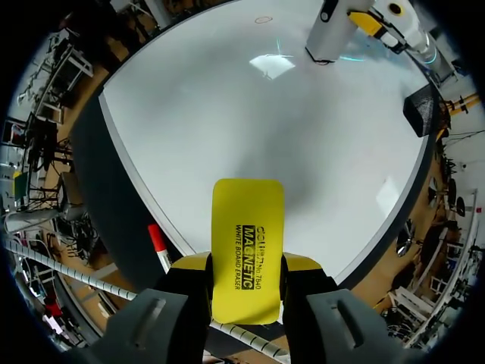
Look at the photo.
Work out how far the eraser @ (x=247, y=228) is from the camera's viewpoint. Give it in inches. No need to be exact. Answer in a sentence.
The estimated depth of the eraser @ (x=247, y=228) from the camera is 4in.

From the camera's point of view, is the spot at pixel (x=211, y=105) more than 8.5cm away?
yes

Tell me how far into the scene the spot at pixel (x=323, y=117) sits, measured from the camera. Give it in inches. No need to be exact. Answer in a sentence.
From the viewpoint of this photo, the spot at pixel (x=323, y=117) is 7in away.

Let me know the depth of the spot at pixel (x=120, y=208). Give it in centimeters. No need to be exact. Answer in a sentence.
The camera is separated from the spot at pixel (x=120, y=208) by 19cm.

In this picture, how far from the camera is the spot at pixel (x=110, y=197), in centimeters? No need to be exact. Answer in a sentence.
From the viewpoint of this photo, the spot at pixel (x=110, y=197) is 19cm away.

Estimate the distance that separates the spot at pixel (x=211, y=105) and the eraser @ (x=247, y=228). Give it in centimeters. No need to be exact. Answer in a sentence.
Measured in 3D, the distance from the spot at pixel (x=211, y=105) to the eraser @ (x=247, y=228) is 17cm.

